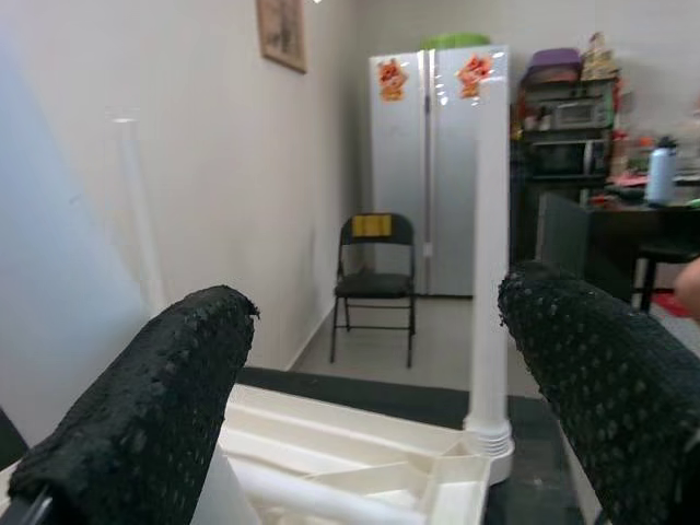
Q1. How far is the spot at (583,455) from where the picture was taken?
A) 1.4 in B) 2.8 in C) 0.7 in
A1. B

Q2. Would you say the spot at (212,448) lies more than 1.8 in from where the camera is?
A) Yes B) No
A2. A

Q3. The spot at (199,323) closer than 1 in to the lens?
A) No B) Yes
A3. A

